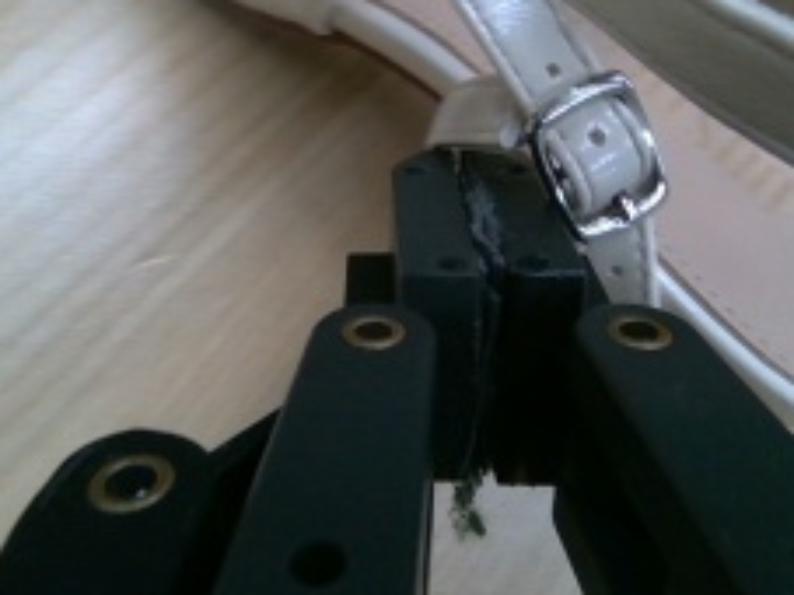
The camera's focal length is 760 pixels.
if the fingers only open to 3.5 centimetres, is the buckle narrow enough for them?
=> yes
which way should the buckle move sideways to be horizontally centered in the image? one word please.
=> left
